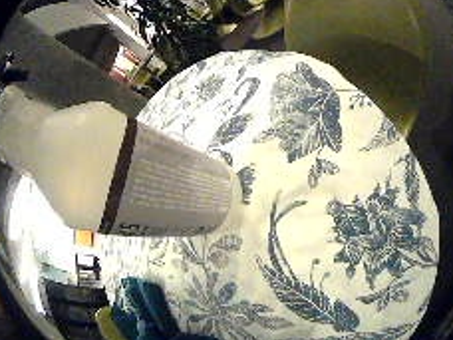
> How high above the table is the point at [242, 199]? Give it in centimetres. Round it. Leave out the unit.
0
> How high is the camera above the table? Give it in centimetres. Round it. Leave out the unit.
13
